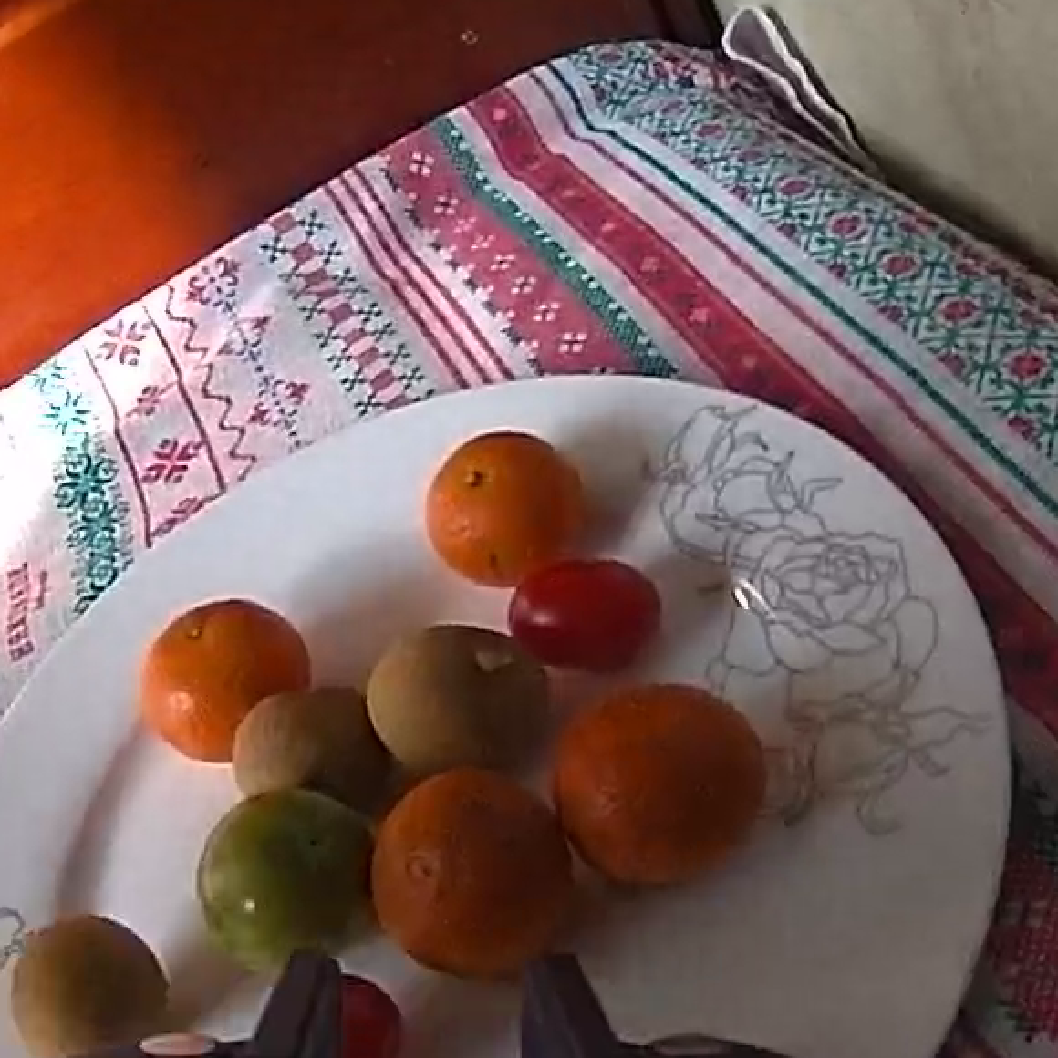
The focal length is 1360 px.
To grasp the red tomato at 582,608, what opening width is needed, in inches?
1.0 in
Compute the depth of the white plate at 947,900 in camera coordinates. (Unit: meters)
0.176 m
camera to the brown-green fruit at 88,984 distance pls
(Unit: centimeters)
20.4 cm
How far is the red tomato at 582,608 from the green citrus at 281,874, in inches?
2.7 in
